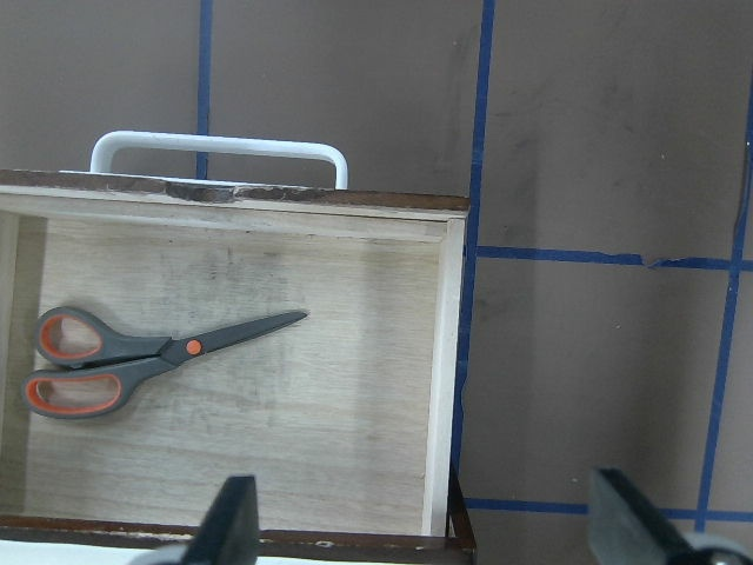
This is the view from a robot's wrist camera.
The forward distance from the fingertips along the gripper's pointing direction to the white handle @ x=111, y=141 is 0.199 m.
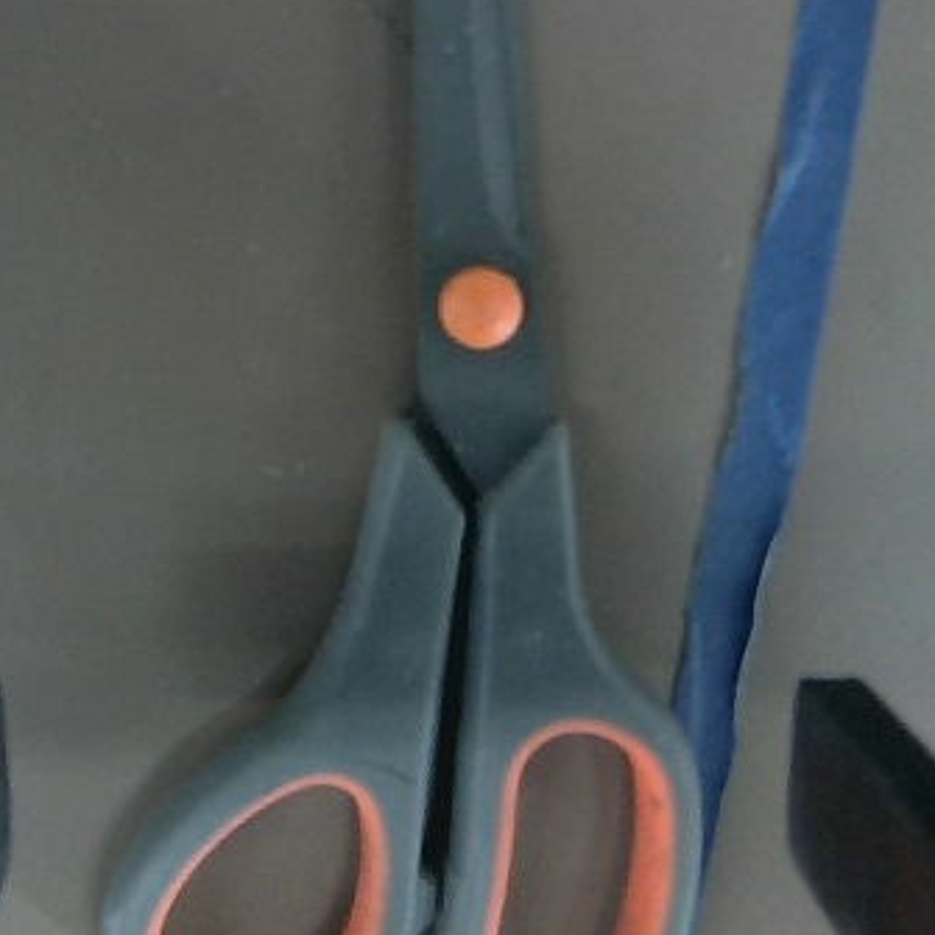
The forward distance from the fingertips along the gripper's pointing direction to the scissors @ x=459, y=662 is 0.007 m.
